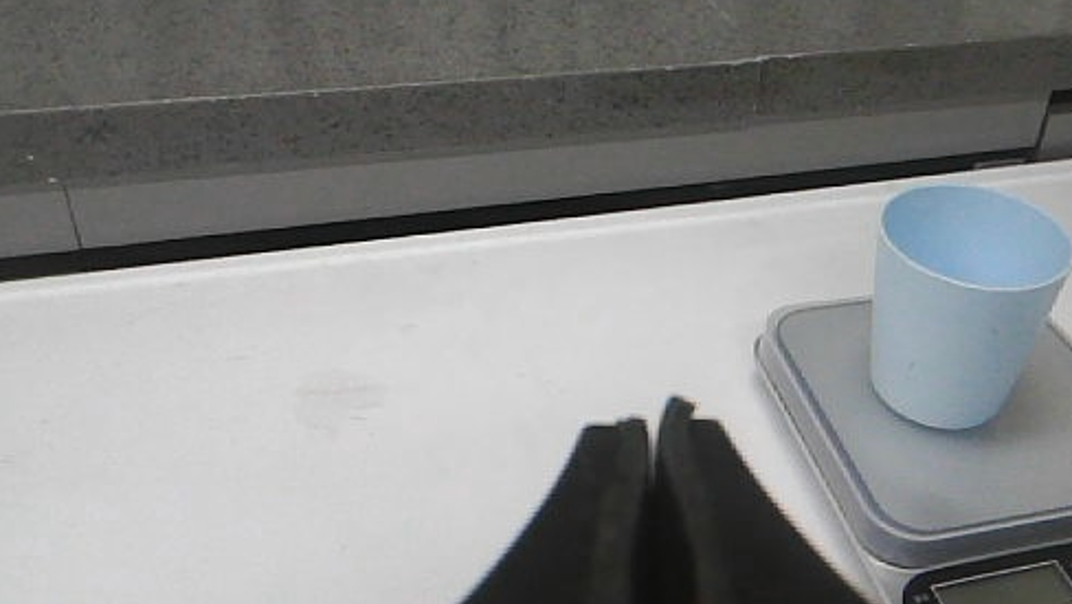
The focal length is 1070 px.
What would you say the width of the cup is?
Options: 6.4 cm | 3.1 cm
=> 6.4 cm
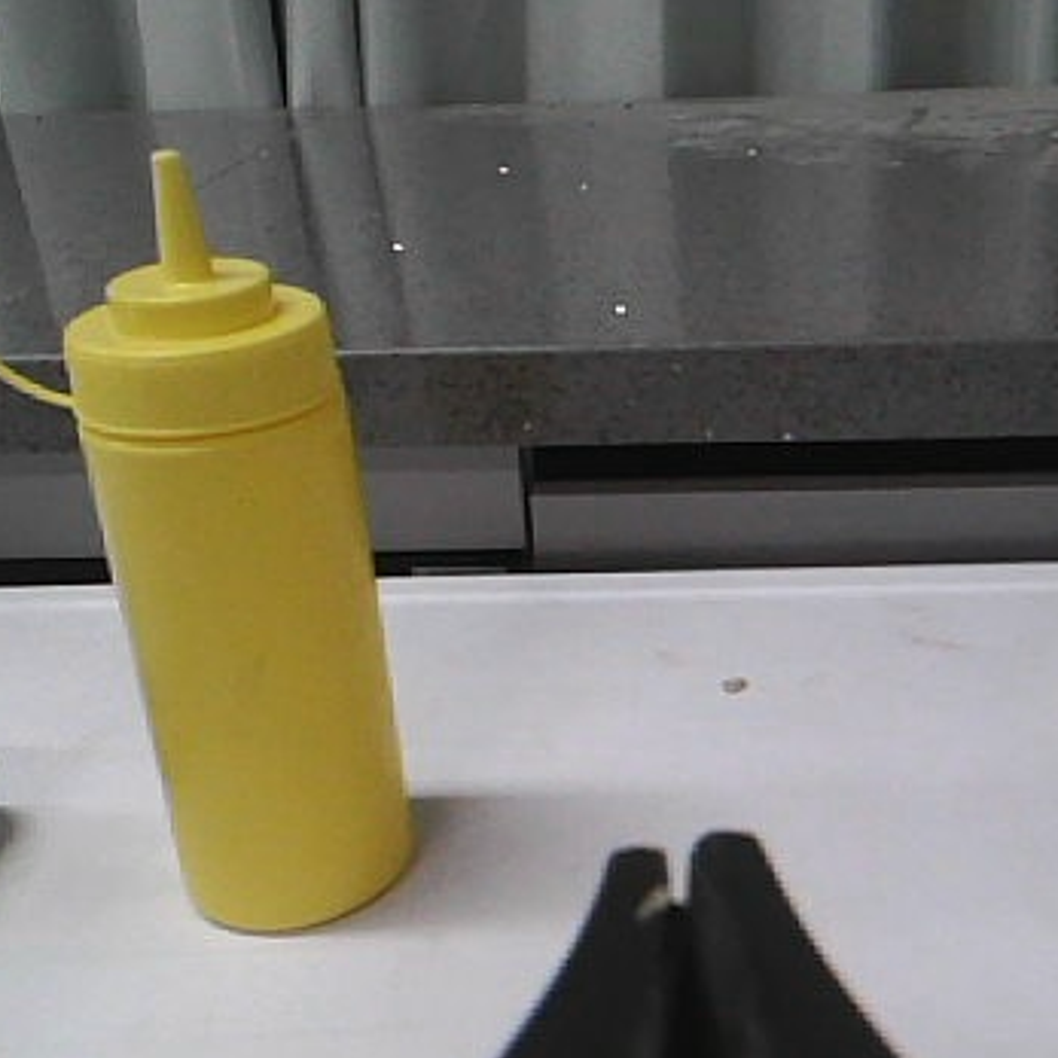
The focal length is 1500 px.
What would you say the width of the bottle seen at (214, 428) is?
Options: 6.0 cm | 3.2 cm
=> 6.0 cm
